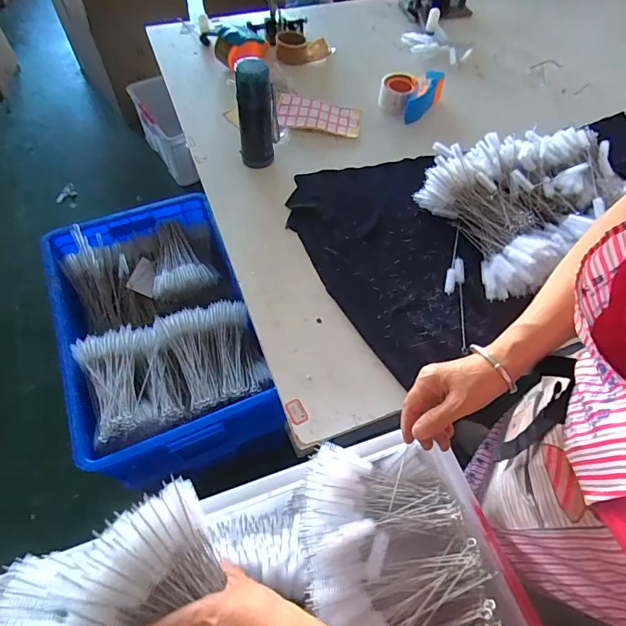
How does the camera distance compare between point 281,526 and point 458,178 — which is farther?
point 458,178

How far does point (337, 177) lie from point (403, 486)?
60.3 centimetres

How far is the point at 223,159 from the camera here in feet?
3.062

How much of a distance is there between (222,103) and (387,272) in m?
0.715

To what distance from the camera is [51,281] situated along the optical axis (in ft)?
3.180

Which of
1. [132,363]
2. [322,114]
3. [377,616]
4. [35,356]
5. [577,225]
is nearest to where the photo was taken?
[377,616]

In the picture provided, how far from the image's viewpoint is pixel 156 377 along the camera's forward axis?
2.884 ft

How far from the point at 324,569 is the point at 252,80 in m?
0.758

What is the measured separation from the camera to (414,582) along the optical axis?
458 millimetres

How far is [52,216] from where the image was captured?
1.792 metres

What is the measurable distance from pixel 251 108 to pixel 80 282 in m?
0.595

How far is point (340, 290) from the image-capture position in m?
0.733

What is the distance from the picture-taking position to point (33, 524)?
3.730 feet

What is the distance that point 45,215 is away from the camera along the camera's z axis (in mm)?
1788

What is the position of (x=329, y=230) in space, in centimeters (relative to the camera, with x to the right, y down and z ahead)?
(3.1, -15.8, 79.4)

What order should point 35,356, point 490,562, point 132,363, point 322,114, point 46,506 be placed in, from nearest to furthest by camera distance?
point 490,562 → point 132,363 → point 322,114 → point 46,506 → point 35,356

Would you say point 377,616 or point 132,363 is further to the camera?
point 132,363

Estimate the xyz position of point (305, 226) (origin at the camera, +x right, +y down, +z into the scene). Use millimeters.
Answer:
(-15, -166, 794)

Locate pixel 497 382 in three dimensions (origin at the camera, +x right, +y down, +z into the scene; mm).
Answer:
(177, 67, 399)

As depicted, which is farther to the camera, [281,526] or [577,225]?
[577,225]

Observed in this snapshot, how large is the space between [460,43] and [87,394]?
1.281 metres

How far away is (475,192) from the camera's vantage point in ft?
2.586

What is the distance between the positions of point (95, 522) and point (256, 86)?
122.0 centimetres
